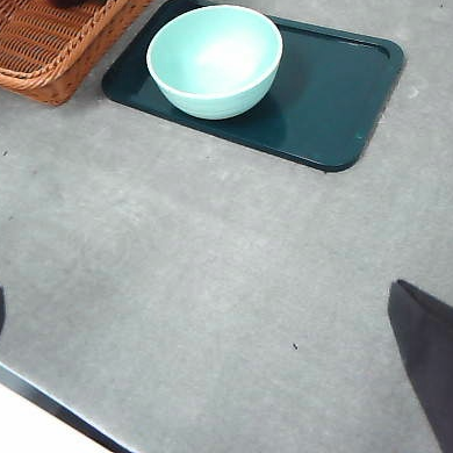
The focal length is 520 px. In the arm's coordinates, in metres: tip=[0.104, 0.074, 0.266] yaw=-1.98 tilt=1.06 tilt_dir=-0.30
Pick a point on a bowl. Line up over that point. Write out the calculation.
Bowl: at (213, 58)
Spot straight below the gripper: below the image
Offset right in the image ≈ -0.026 m
Offset up in the image ≈ 0.349 m
Image right, in the arm's axes = (cos(yaw), sin(yaw)) = (cos(-1.98), sin(-1.98)) = (-0.398, -0.917)
Image up, in the arm's axes = (-sin(yaw), cos(yaw)) = (0.917, -0.398)
Move = offset right × image right + offset up × image up = -0.026 × (-0.398, -0.917) + 0.349 × (0.917, -0.398) = (0.330, -0.115) m
Goal = tip + move = (0.104, 0.074) + (0.330, -0.115) = (0.434, -0.041) m
Length of the move = √(0.330² + (-0.115)²) = 0.349 m
Lined up before the move (within 0.02 m)? 0.349 ≥ 0.02, so no
